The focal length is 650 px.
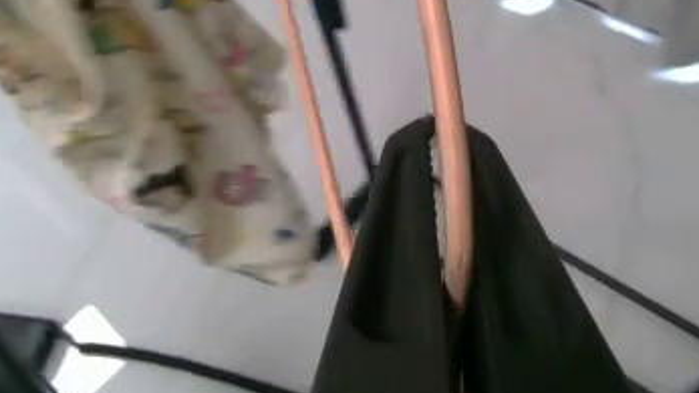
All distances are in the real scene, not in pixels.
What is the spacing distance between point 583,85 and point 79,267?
1153 millimetres

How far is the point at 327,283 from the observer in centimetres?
127.8

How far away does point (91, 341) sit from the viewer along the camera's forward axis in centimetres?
131.2

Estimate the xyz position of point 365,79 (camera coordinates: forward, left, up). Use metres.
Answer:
(1.550, -0.039, 0.280)

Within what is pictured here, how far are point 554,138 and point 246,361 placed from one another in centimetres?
76.0

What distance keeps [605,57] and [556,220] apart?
17.36 inches

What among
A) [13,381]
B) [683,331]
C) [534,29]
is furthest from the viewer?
[534,29]

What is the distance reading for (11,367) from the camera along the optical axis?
1.604 feet

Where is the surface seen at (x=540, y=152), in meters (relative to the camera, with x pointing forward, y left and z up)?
(1.335, -0.397, 0.093)

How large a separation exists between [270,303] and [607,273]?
2.078 ft

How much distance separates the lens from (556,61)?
1.452 meters

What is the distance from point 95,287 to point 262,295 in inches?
14.38

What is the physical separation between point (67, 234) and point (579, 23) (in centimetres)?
126.3

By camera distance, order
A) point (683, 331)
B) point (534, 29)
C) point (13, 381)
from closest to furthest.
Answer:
point (13, 381), point (683, 331), point (534, 29)

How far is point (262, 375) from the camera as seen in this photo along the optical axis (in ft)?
3.972

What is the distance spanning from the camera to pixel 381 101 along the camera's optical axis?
1.504 m

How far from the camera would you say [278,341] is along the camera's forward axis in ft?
4.074

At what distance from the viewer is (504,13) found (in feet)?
5.147

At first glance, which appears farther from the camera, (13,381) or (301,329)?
(301,329)

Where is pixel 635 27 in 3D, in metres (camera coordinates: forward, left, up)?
(1.446, -0.657, 0.389)

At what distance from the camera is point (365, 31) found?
5.379 ft
